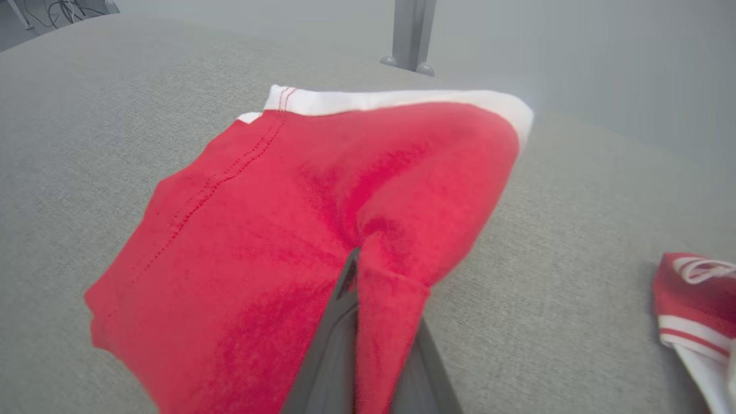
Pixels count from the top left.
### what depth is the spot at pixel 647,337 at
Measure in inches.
5.4 in

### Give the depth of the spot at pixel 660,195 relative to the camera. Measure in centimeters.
20.7 cm

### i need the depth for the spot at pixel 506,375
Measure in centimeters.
12.8 cm

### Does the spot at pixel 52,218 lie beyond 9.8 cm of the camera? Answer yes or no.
yes

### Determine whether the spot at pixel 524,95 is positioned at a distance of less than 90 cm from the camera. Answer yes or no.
yes

